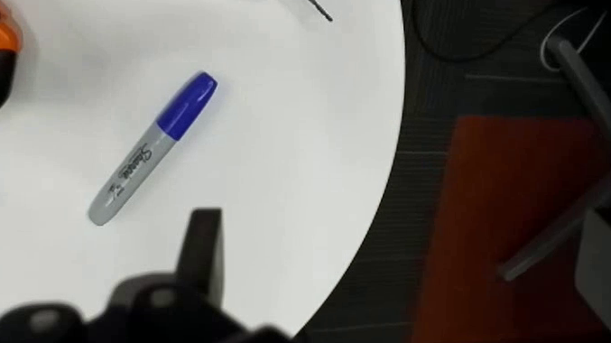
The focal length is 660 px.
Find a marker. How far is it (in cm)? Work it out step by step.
Location: (152, 146)
Edge pixels: (90, 219), (212, 77)
Size in pixels = √((212 − 90)² + (219 − 77)²) = 187 px
True size ≈ 13.5 cm
Distance from the camera = focal length × true size / size in pixels = 660 × 13.5 / 187 = 47.6 cm
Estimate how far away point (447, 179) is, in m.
1.557
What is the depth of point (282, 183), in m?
0.522
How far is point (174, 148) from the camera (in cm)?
48.6
